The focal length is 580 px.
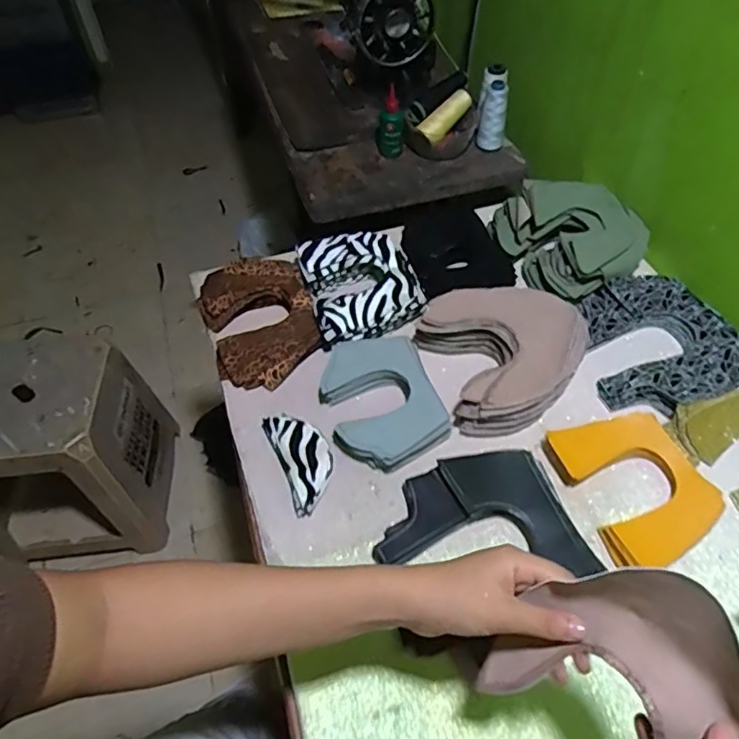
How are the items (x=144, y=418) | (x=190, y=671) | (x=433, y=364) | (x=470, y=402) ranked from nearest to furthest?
(x=190, y=671) < (x=470, y=402) < (x=433, y=364) < (x=144, y=418)

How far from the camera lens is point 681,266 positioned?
2.410ft

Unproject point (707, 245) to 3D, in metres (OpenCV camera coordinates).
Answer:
(0.414, -0.152, 0.682)

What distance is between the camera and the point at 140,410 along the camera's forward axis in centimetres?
125.0

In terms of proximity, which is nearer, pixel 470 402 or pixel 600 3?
pixel 470 402

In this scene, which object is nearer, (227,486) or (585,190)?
(585,190)

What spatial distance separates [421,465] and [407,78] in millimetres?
700

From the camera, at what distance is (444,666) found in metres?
0.513

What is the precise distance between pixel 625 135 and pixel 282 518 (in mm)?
661

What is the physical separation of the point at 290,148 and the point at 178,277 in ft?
3.169

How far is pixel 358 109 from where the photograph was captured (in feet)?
3.255

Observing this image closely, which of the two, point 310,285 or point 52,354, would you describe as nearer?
point 310,285

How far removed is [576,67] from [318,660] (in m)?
0.842

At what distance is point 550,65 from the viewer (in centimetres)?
89.1

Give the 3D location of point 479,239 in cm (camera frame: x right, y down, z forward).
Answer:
(15.5, -18.4, 78.9)

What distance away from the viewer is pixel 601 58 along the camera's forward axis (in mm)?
759

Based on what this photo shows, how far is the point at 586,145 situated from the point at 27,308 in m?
1.588

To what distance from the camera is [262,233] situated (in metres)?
1.749

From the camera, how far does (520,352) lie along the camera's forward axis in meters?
0.642

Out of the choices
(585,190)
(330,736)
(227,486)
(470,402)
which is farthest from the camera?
(227,486)

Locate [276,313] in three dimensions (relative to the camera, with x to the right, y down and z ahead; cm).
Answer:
(-11.8, -7.4, 74.0)

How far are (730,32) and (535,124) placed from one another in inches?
15.95

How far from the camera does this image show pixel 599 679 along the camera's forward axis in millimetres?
508
